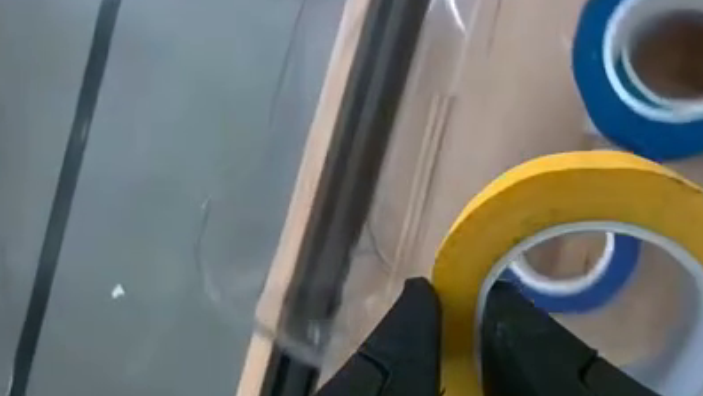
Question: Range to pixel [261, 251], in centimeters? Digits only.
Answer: 33.5

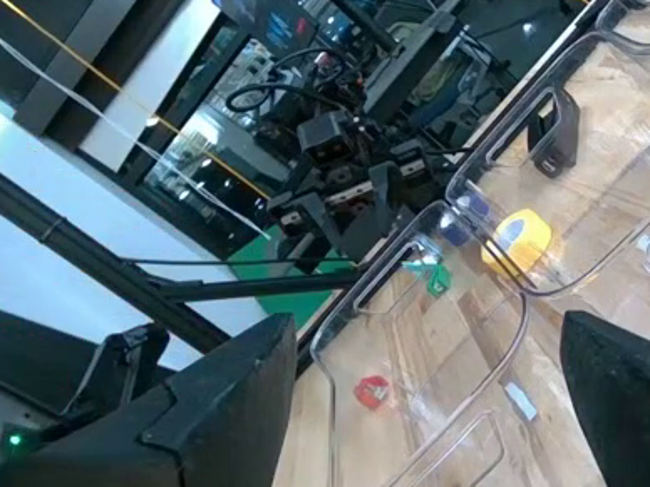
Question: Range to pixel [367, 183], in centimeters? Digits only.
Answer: 56.1

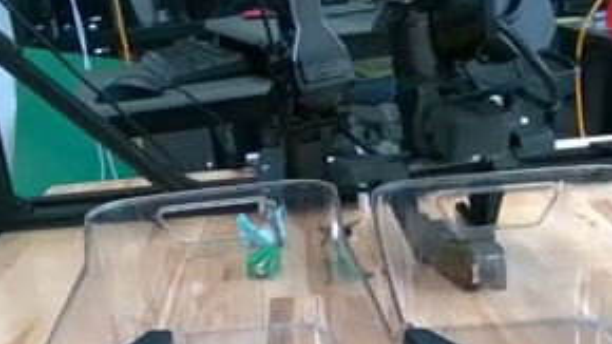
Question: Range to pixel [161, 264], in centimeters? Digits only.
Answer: 58.4

